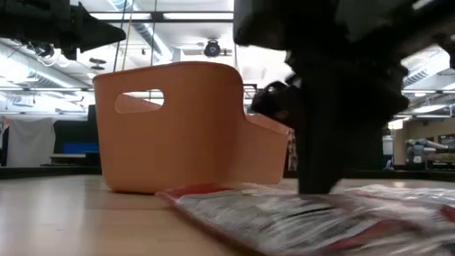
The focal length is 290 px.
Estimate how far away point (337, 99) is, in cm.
17.0
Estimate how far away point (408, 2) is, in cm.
12.0
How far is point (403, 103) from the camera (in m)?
0.170
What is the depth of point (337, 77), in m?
0.166
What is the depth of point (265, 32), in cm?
19.4
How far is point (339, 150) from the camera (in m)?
0.173
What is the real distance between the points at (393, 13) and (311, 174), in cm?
9.1
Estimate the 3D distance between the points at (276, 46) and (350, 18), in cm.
5.4
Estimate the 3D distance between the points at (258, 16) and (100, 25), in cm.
38.2
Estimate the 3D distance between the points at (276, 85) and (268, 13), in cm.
8.2
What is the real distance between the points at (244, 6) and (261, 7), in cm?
2.1
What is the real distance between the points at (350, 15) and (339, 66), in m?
0.042
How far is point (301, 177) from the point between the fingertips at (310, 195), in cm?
1.2
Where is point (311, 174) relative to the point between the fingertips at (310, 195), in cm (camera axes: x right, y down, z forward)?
-0.1, -1.3, -0.4
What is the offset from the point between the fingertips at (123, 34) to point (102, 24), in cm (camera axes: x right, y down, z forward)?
-2.2, -0.6, -3.0
